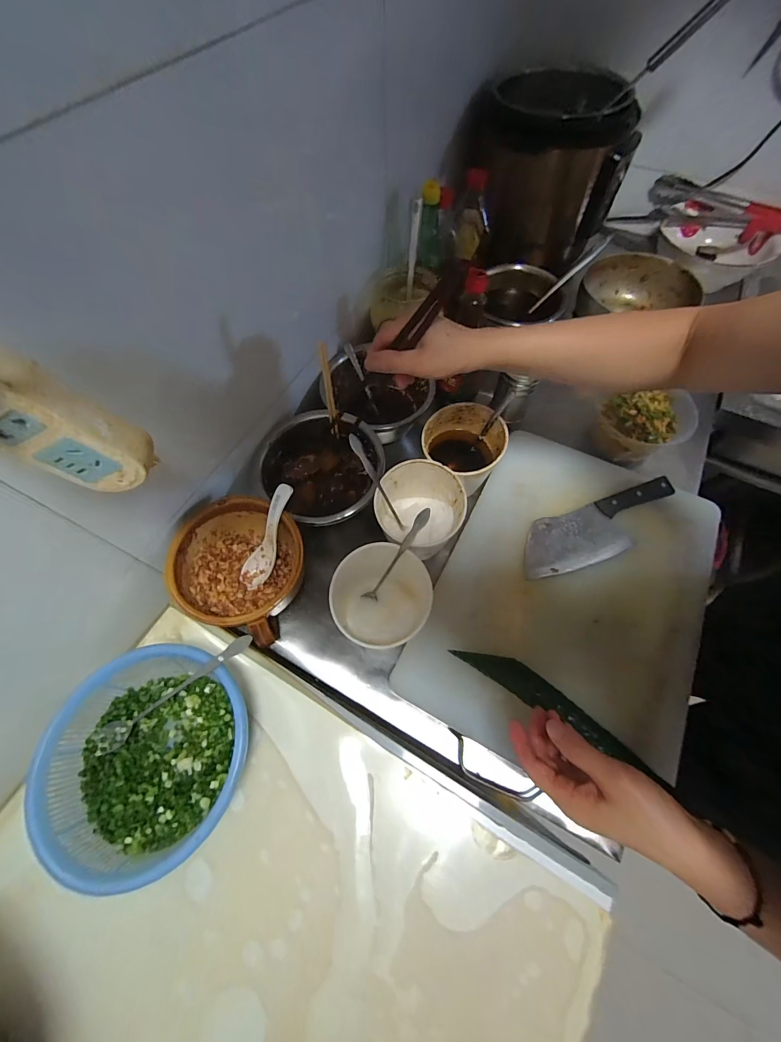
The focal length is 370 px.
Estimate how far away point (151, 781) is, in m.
0.321
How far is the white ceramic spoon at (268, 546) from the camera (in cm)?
46.0
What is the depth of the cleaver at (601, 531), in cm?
51.8
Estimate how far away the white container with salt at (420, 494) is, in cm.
50.4
